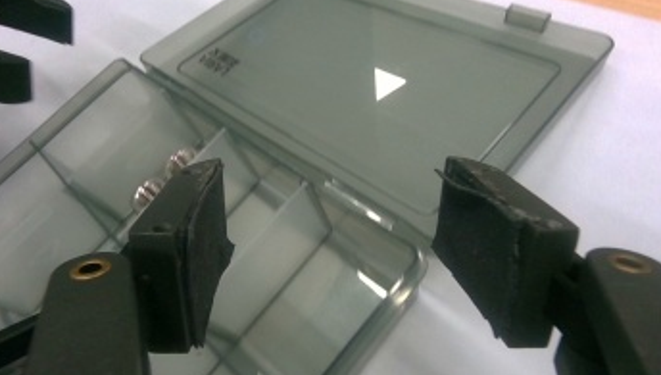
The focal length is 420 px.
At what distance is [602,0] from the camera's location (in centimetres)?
25.0

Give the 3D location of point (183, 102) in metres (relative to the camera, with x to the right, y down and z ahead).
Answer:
(-0.074, -0.043, 0.207)

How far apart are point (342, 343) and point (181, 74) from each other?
0.653ft

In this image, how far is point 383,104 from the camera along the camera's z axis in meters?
0.218

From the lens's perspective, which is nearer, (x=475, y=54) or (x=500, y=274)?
(x=500, y=274)

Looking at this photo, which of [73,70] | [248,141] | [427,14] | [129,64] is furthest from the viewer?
[73,70]

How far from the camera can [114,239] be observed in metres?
0.211

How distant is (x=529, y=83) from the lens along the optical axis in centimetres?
20.5

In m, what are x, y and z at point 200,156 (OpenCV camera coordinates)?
(-0.054, -0.013, 0.172)

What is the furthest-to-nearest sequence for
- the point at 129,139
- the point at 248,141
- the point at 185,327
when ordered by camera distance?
the point at 129,139 → the point at 248,141 → the point at 185,327

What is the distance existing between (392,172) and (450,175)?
0.101m

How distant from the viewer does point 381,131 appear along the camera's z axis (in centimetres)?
21.0

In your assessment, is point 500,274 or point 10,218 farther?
point 10,218

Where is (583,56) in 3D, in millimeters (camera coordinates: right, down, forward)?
(119, -61, 206)

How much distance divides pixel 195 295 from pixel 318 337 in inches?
3.98

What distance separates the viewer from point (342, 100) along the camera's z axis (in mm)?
226

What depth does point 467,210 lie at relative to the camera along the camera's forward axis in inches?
3.45

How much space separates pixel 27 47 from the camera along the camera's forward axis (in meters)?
0.338

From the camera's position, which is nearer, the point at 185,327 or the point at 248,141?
the point at 185,327

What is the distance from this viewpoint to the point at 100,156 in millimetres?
189

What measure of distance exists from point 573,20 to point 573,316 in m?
0.200

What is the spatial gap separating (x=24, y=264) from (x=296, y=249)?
0.424 ft

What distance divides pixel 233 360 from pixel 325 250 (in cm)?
5.9
